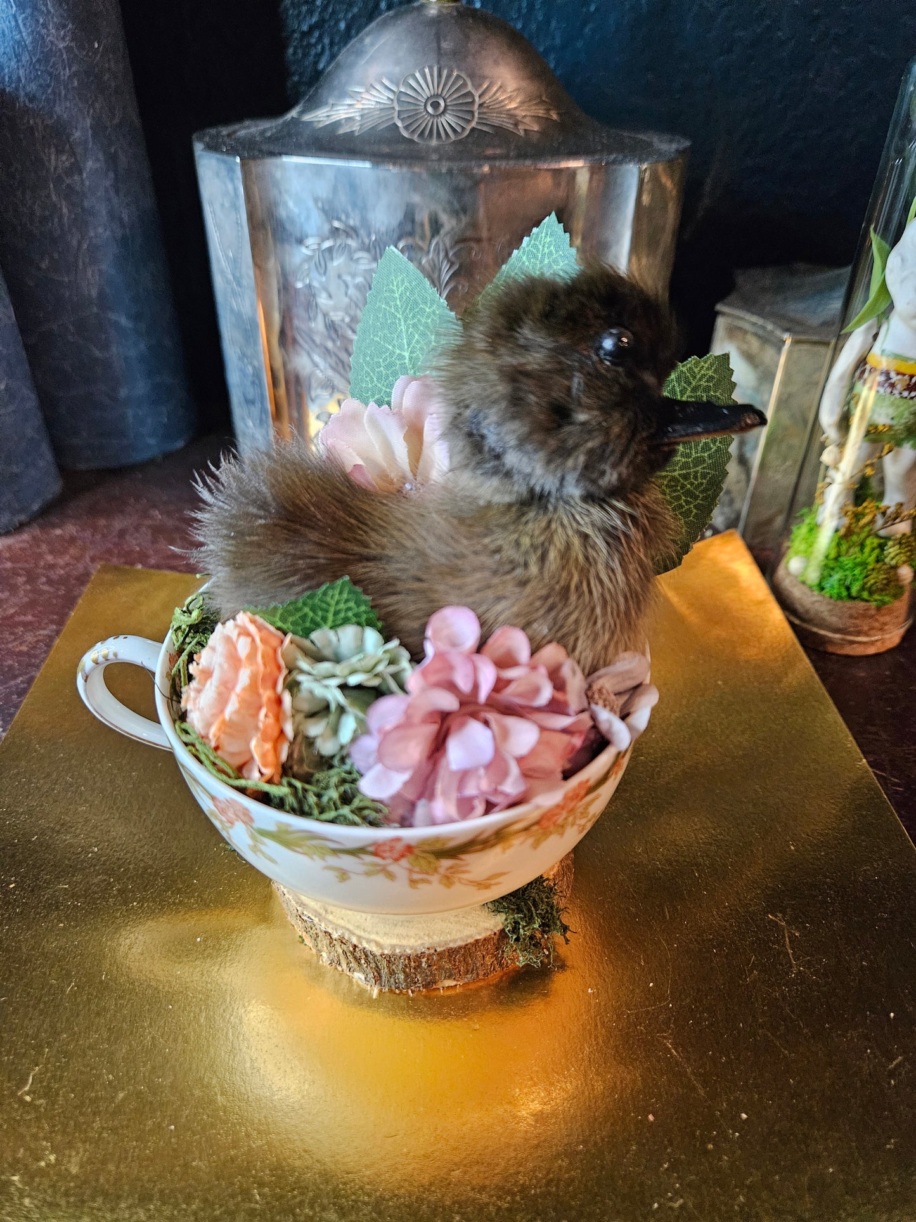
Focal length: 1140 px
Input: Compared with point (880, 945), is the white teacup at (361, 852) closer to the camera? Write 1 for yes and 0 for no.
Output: 1
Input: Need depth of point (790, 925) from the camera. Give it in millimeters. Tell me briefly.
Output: Point (790, 925) sits 289 millimeters from the camera.
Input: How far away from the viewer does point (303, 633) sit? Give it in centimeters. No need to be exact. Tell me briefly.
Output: From the viewpoint of this photo, point (303, 633) is 22 centimeters away.
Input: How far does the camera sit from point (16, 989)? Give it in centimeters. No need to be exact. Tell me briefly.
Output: The camera sees point (16, 989) at a depth of 27 centimeters.
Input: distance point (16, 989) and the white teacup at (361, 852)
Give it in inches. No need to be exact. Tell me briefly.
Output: The vector from point (16, 989) to the white teacup at (361, 852) has a length of 4 inches.
